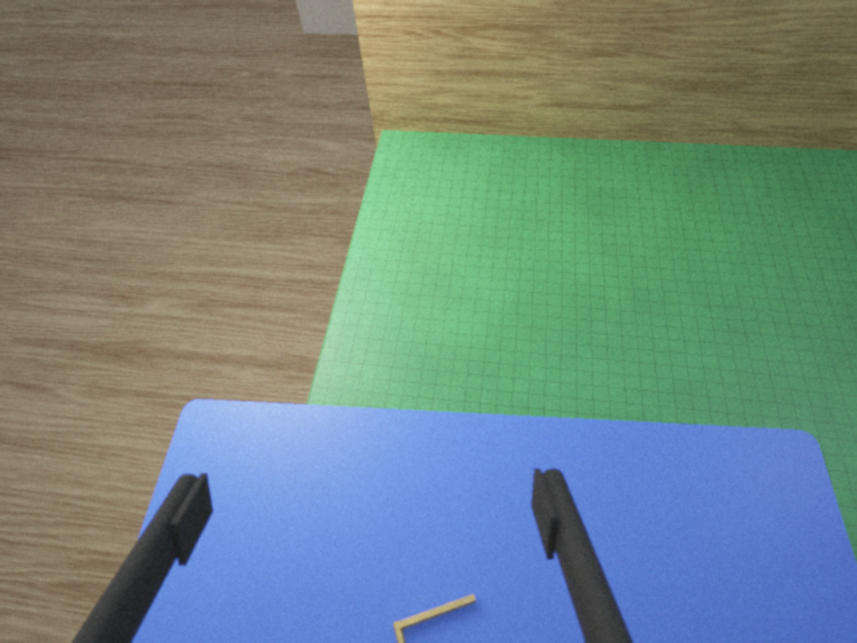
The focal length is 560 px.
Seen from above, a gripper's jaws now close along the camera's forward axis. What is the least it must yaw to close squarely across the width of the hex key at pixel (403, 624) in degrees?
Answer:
18 deg
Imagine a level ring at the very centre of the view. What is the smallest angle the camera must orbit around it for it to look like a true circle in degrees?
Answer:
33 deg
